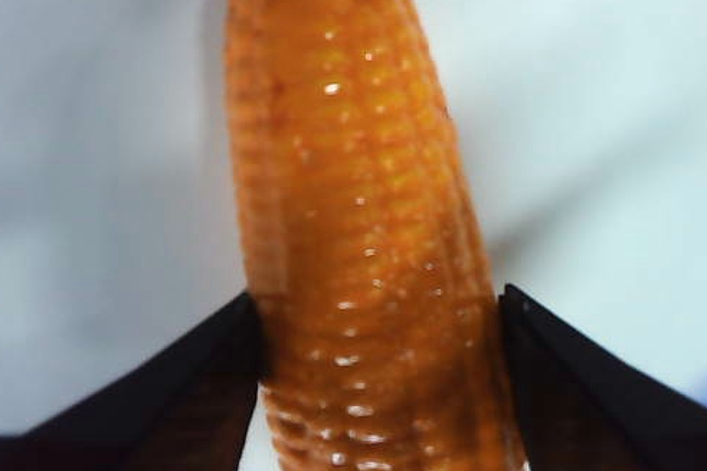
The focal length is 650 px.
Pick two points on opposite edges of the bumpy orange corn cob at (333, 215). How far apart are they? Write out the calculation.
Actual size: about 4.2 cm
Opposite edges: (239, 233), (466, 190)
Size in pixels = sqrt((466 - 239)^2 + (233 - 190)^2) = 231 px
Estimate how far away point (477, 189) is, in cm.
16.0
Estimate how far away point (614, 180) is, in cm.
16.8
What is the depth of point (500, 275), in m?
0.168
